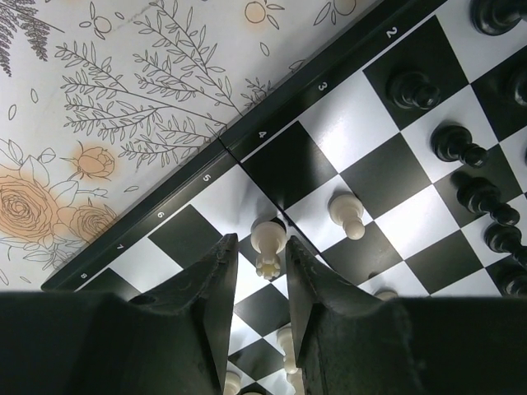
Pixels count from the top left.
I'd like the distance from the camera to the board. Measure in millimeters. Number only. 139
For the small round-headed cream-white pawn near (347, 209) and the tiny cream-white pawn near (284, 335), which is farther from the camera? tiny cream-white pawn
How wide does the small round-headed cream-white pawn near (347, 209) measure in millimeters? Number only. 14
